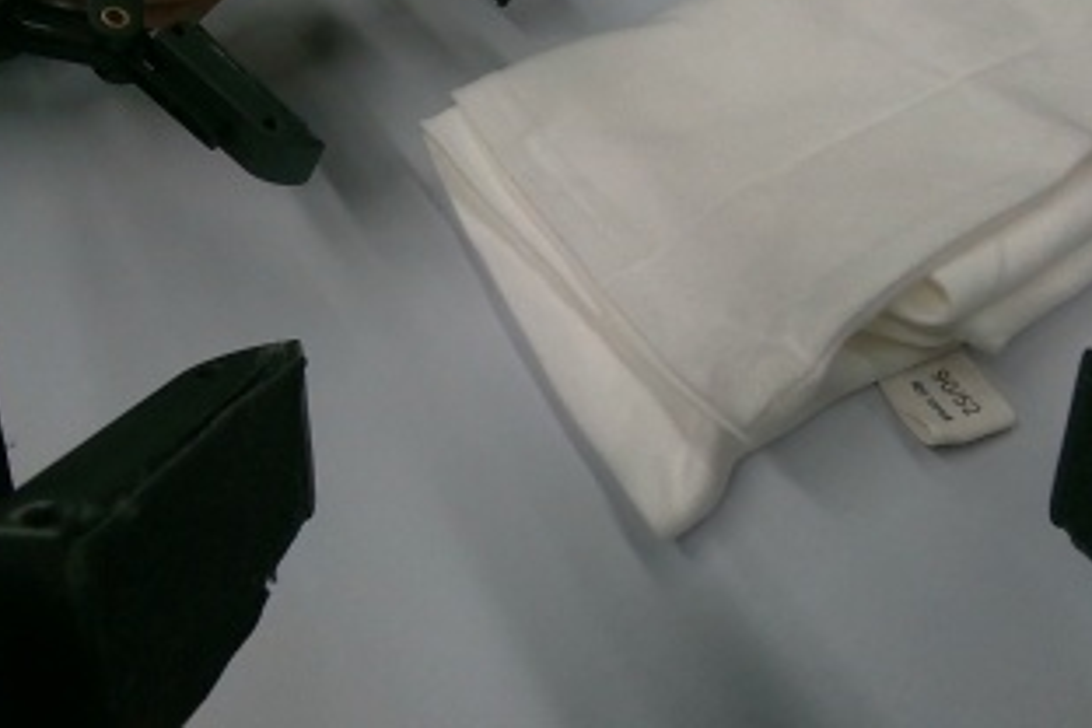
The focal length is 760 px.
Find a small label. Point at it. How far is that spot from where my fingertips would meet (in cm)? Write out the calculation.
Where the fingertips would meet: pixel (664, 352), depth ≈ 11.2 cm
Small label: pixel (946, 404), depth ≈ 16.5 cm
Ahead = object depth − fingertip depth = 16.5 − 11.2 = 5.3 cm
Right of the fingertips ≈ 6.6 cm
Down from the fingertips ≈ 1.4 cm
Total distance = √(ahead² + right² + down²) = √(5.3² + 6.6² + 1.4²) = 8.6 cm
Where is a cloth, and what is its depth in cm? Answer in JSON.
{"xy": [845, 183], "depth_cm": 17.2}
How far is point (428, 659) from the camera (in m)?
0.156
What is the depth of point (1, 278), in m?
0.240
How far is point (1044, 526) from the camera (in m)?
0.151
